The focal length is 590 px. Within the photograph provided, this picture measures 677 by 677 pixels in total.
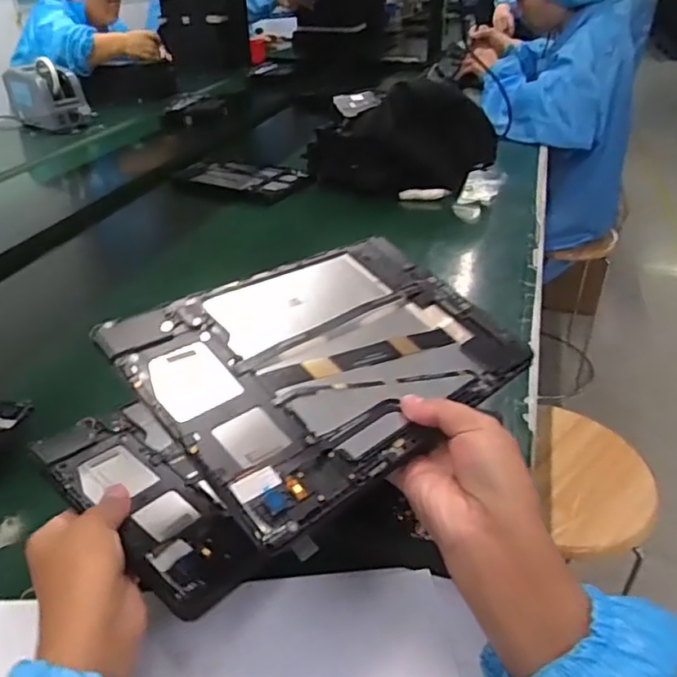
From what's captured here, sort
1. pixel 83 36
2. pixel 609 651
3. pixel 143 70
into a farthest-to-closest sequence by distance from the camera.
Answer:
pixel 143 70 > pixel 83 36 > pixel 609 651

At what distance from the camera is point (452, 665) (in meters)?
0.329

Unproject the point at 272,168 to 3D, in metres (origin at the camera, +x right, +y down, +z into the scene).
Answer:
(-0.124, -0.317, 1.101)

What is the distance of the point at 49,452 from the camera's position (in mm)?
355

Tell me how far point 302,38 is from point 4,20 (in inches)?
48.58

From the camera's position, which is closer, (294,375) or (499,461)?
(499,461)

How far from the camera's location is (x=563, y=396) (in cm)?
180.9

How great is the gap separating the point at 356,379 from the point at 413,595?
0.472ft

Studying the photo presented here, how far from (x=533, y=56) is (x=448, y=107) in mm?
683

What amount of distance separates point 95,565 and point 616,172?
145.9 cm

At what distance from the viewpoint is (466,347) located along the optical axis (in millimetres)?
395

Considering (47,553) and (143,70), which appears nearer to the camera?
(47,553)

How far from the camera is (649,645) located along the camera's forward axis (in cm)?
25.5

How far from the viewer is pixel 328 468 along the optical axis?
0.287 metres

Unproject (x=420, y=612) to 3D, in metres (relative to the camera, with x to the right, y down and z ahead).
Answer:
(0.049, 0.165, 0.361)

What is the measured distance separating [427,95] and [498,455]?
775 millimetres

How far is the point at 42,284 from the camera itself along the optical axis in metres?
0.705

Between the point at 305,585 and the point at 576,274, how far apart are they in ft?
5.052

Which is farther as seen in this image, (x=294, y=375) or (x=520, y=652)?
(x=294, y=375)

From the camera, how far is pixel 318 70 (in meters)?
1.919

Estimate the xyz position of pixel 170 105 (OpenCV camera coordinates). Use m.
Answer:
(-0.469, -0.651, 1.631)

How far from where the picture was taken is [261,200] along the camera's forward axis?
0.994 meters

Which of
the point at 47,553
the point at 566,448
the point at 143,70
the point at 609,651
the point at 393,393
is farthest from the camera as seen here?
the point at 143,70
